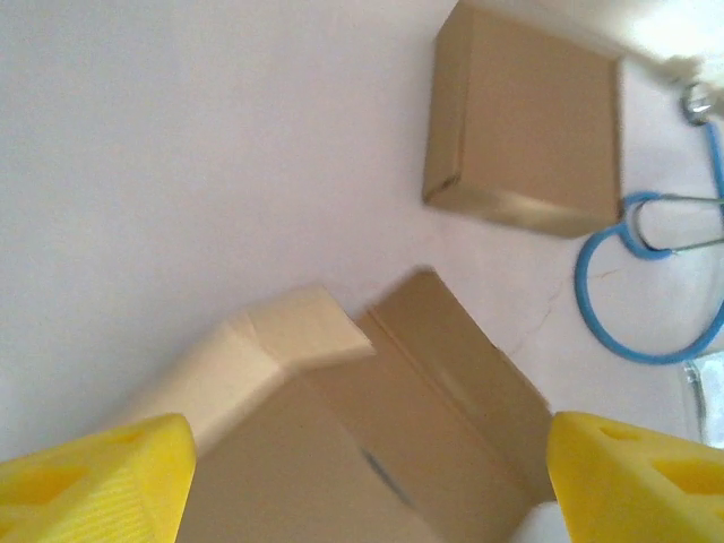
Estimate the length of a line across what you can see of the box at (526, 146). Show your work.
Real size ≈ 15.7 cm
Opposite edges: (520, 226), (536, 29)
Size in the image = √((536 − 520)² + (226 − 29)²) = 198 px
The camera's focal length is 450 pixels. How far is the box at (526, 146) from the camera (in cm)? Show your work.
Distance = focal length × real size ÷ size in the image = 450 × 15.7 ÷ 198 = 35.7 cm
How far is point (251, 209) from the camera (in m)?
0.309
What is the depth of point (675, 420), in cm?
41.0
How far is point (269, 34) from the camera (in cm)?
33.3
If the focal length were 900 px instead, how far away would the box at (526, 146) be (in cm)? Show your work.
Distance = focal length × real size ÷ size in the image = 900 × 15.7 ÷ 198 = 71.4 cm
